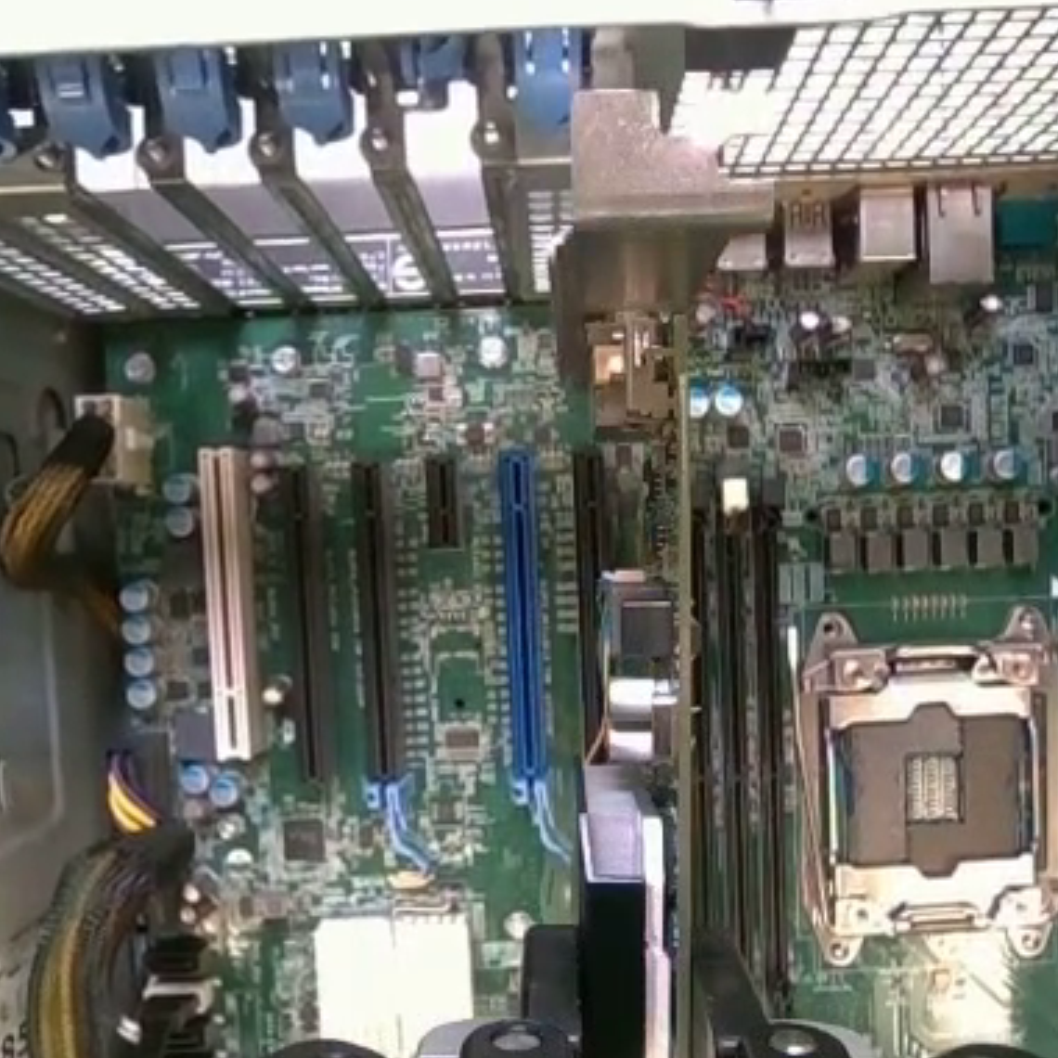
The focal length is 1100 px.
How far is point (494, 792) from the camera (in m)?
0.316
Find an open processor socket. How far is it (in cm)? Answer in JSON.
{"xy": [928, 783], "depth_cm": 31.4}
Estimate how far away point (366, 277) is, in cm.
27.5
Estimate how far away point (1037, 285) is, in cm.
30.4
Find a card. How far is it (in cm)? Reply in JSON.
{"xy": [622, 1003], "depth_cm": 13.6}
